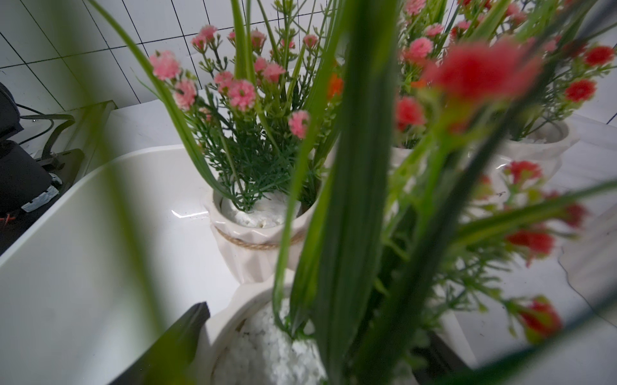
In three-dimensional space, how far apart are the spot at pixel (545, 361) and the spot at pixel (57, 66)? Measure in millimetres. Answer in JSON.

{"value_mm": 769}

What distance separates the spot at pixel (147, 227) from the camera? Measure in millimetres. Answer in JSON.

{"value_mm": 222}

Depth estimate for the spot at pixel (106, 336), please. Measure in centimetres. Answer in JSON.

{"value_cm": 16.4}

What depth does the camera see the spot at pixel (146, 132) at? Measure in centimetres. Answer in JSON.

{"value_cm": 38.5}

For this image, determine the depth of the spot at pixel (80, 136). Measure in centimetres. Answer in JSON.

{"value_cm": 38.3}

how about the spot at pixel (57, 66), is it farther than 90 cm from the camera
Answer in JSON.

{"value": false}

